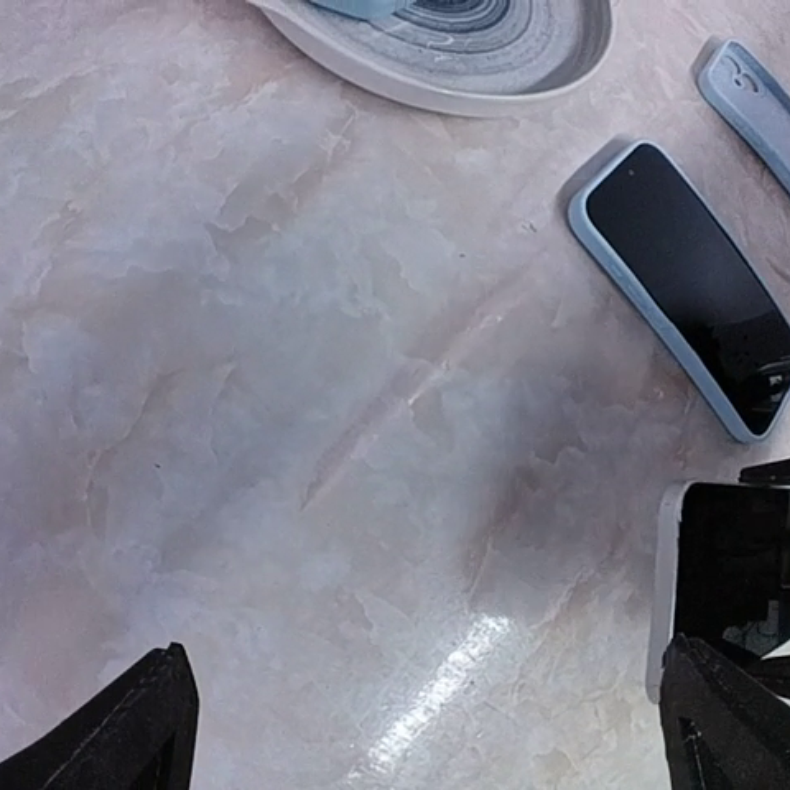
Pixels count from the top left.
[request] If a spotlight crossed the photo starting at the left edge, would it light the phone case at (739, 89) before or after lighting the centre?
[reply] after
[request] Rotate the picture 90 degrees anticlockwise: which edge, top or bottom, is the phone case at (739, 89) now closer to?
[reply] top
